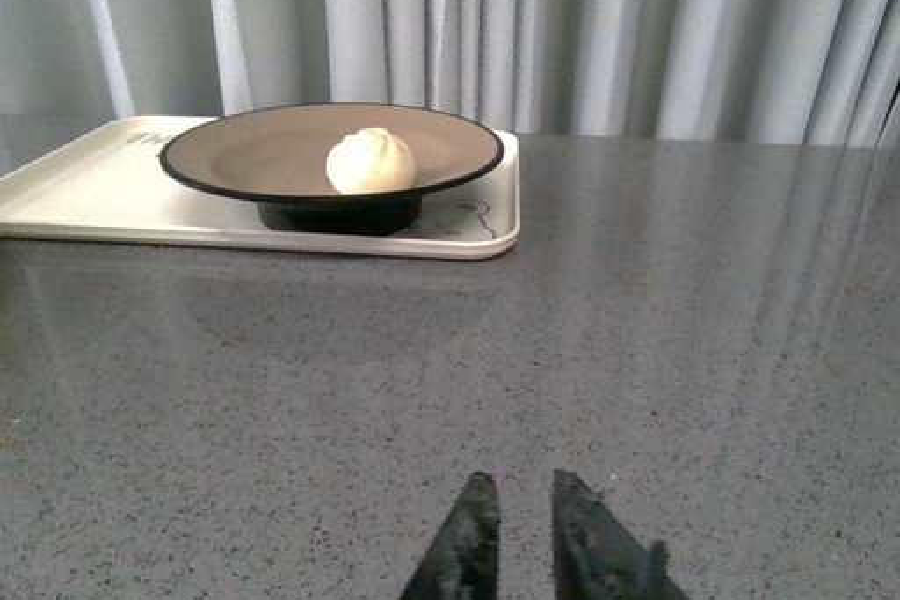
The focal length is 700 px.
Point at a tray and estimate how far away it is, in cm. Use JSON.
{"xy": [101, 189], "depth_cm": 54.5}
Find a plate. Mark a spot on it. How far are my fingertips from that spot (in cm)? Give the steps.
Where the fingertips would meet: at (505, 491), depth ≈ 10.0 cm
Plate: at (261, 157), depth ≈ 50.6 cm
Ahead = object depth - fingertip depth = 50.6 - 10.0 = 40.6 cm
Right of the fingertips ≈ -14.5 cm
Down from the fingertips ≈ -15.0 cm
Total distance = √(ahead² + right² + down²) = √(40.6² + (-14.5)² + (-15.0)²) = 45.6 cm
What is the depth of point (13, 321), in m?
0.366
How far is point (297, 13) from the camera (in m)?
0.683
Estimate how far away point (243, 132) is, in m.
0.522
